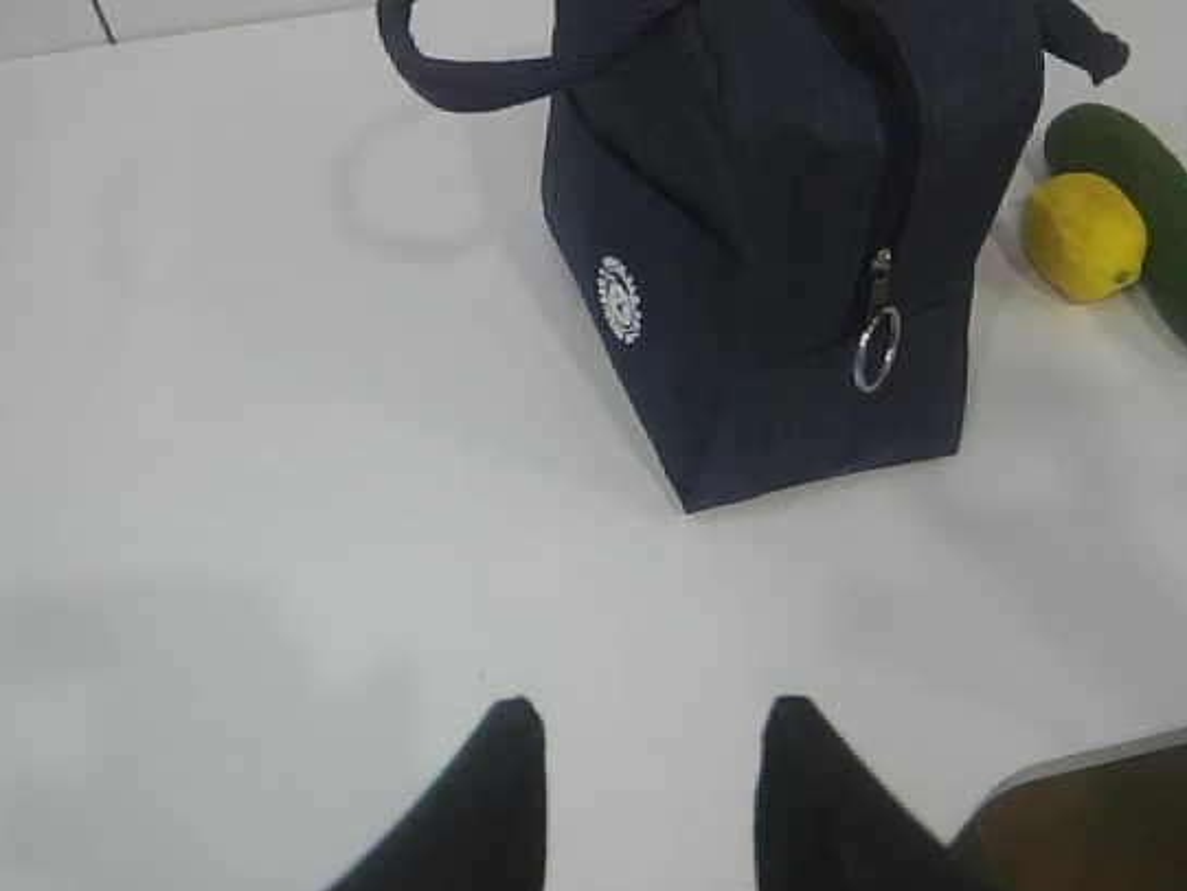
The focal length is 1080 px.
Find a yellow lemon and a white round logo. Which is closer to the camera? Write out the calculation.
Yellow lemon: pixel (1084, 235), depth ≈ 47.2 cm
White round logo: pixel (617, 286), depth ≈ 40.6 cm
Comparison: 40.6 < 47.2
Closer to the camera: white round logo
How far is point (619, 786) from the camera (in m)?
0.359
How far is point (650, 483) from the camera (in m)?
0.433
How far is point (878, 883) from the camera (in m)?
0.081
